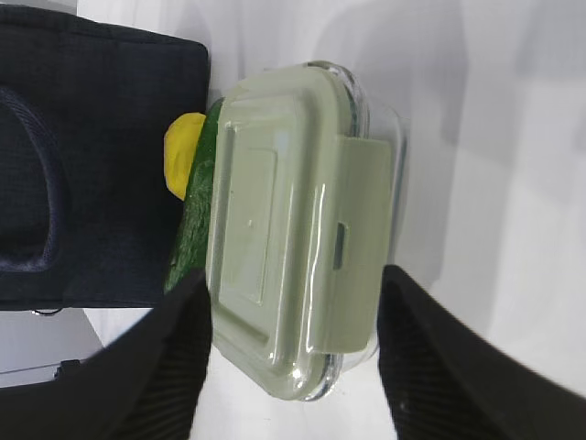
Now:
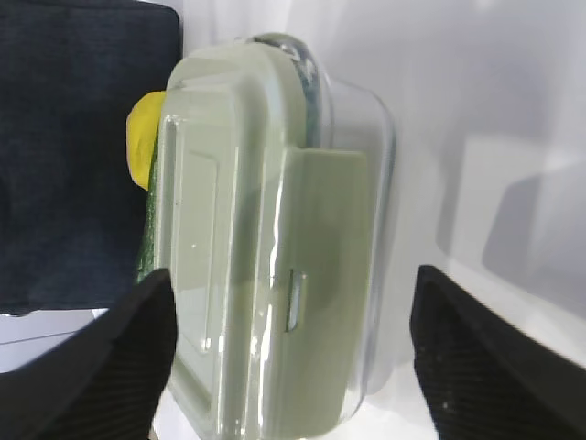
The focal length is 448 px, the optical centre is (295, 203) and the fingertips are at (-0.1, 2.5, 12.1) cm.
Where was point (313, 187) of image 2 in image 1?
[355, 165]
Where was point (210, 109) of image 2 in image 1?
[272, 114]
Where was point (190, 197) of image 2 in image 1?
[247, 184]
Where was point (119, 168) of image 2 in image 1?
[155, 178]
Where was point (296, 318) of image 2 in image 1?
[341, 259]
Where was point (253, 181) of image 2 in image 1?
[310, 162]
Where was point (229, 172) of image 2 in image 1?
[289, 158]
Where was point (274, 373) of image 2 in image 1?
[324, 298]
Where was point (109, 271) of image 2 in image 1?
[137, 272]
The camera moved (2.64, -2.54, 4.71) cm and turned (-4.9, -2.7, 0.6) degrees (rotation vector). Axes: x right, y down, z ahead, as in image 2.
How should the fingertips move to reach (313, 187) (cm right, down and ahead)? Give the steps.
Match in image 1: (355, 165)
Lens distortion: small
With the camera's turn undone = (355, 165) rotated by (4.9, 2.7, -0.6) degrees = (377, 125)
Disparity in x = 377 - 313 = 64 px
Pixels from centre = 377 - 295 = 82 px
Depth = (focal length × move right - pixels from centre × move ahead) / disparity = (448 × 2.64 - 82 × 4.71) / 64 = (1182.72 - 386.22) / 64 = 796.5 / 64 = 12.4 cm
Right of the camera = (x - centre x) × depth / focal length = (313 - 295) × 12.4 / 448 = 0.5 cm
Down from the camera = (y - centre y) × depth / focal length = (187 - 203) × 12.4 / 448 = -0.4 cm
Offset = (right, down, depth) - fingertips = (0.5, -0.4, 12.4) - (-0.1, 2.5, 12.1) = (0.6, -2.9, 0.3) cm
Between the fingers? no
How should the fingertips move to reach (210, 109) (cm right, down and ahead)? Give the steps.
Match in image 1: (272, 114)
Lens distortion: small
With the camera's turn undone = (272, 114) rotated by (4.9, 2.7, -0.6) degrees = (292, 74)
Disparity in x = 292 - 210 = 82 px
Pixels from centre = 292 - 295 = -3 px
Depth = (focal length × move right - pixels from centre × move ahead) / disparity = (448 × 2.64 - (-3) × 4.71) / 82 = (1182.72 - (-14.13)) / 82 = 1196.85 / 82 = 14.6 cm
Right of the camera = (x - centre x) × depth / focal length = (210 - 295) × 14.6 / 448 = -2.8 cm
Down from the camera = (y - centre y) × depth / focal length = (109 - 203) × 14.6 / 448 = -3.1 cm
Offset = (right, down, depth) - fingertips = (-2.8, -3.1, 14.6) - (-0.1, 2.5, 12.1) = (-2.7, -5.6, 2.5) cm
Between the fingers? no
